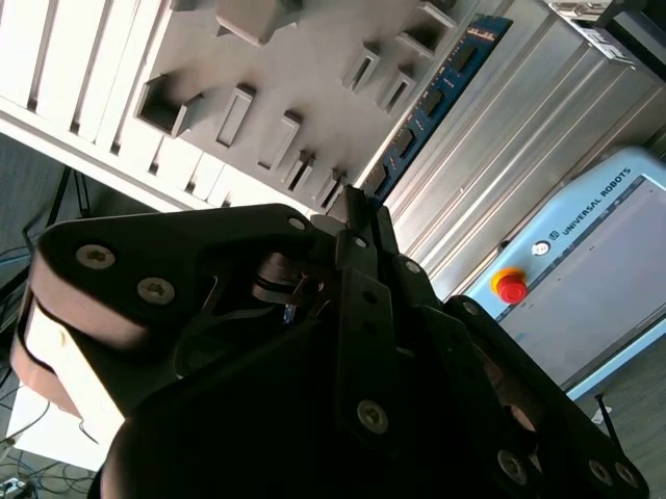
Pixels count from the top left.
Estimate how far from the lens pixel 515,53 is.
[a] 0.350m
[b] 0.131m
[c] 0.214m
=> a
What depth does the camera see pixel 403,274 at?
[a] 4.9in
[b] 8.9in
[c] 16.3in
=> a
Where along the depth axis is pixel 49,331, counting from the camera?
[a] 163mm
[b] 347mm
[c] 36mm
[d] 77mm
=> d
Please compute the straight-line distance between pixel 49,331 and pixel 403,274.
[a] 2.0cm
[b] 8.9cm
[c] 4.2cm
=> b
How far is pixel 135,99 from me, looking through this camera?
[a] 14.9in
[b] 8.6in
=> a
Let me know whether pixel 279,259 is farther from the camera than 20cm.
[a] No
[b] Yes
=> a
